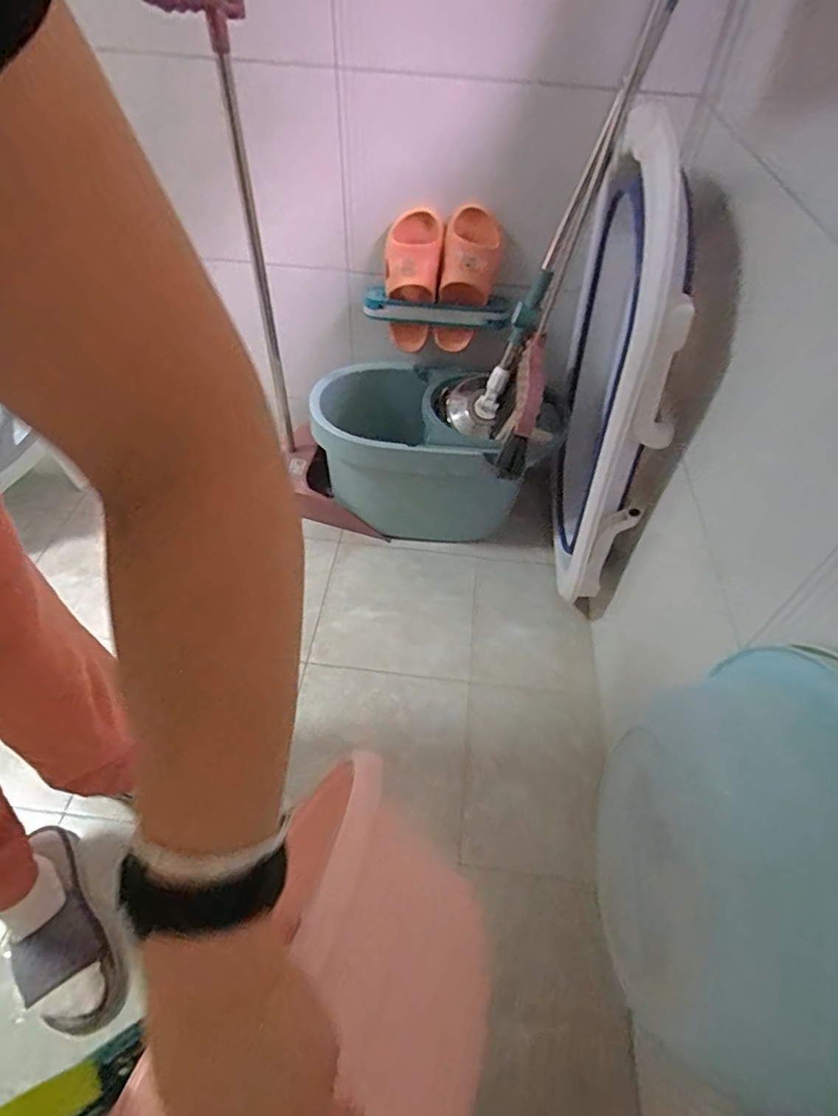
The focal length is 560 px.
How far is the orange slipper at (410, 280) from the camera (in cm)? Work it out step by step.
Edge pixels: (420, 206), (401, 351)
Real size across the view ≈ 27.4 cm
Size in the image = √((420 − 401)² + (351 − 206)²) = 146 px
Distance = focal length × real size / size in the image = 560 × 27.4 / 146 = 105.1 cm
